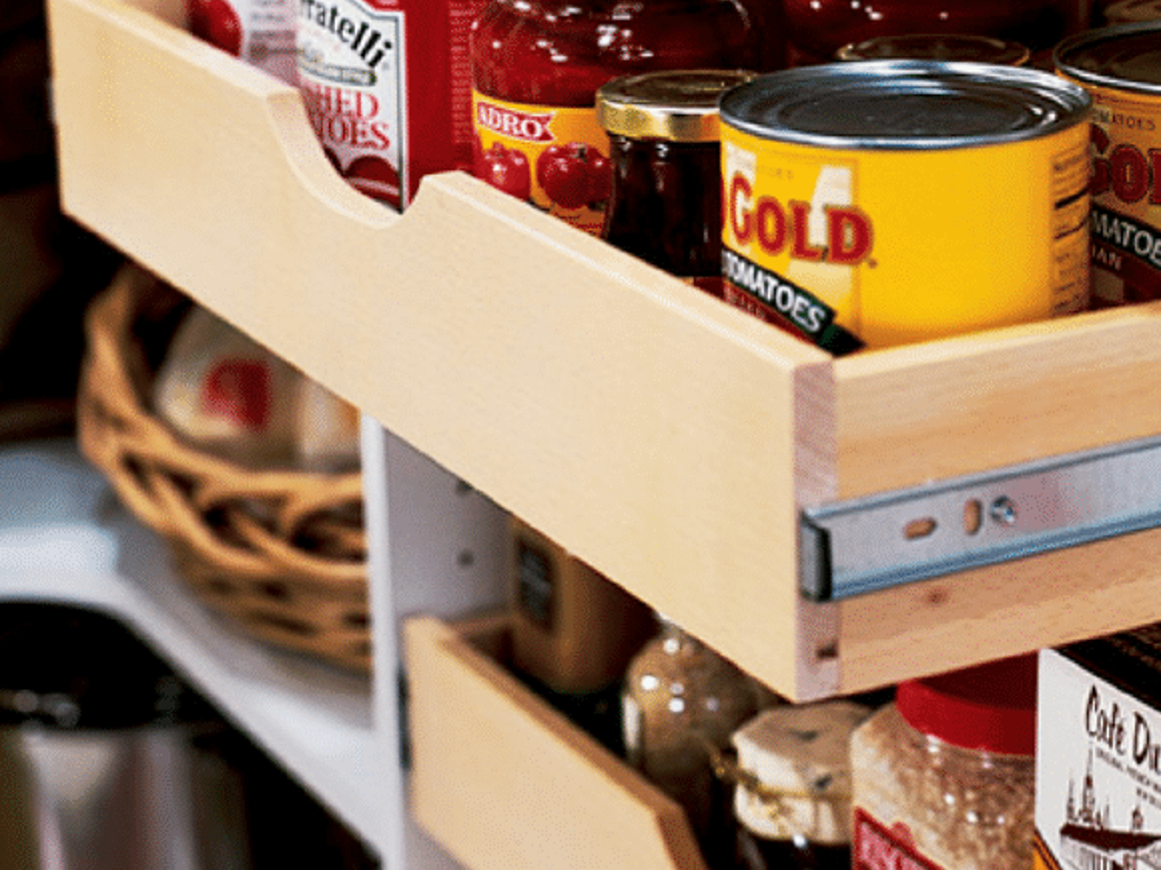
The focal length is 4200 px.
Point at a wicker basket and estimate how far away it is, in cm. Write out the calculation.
Position in the image: (217, 502)
Edge pixels: (89, 309), (365, 670)
Apparent span = √((365 - 89)² + (670 - 309)²) = 454 px
Physical span ≈ 20.4 cm
Distance = focal length · physical span / apparent span = 4200 · 20.4 / 454 = 188.7 cm
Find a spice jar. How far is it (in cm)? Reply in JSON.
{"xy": [951, 840], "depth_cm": 134.5}
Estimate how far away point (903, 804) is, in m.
1.357
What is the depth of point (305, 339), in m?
1.430
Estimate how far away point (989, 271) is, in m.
1.182
